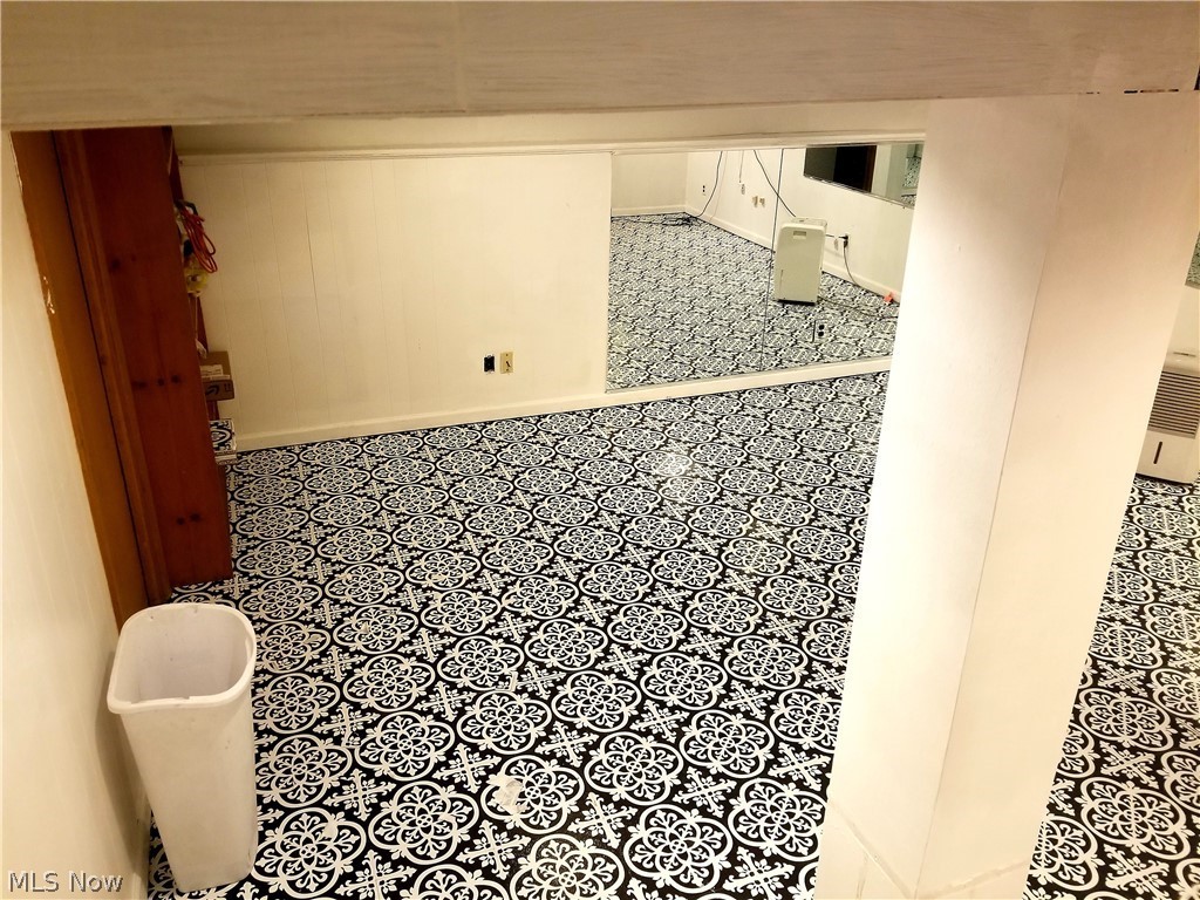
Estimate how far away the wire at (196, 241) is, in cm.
368.0
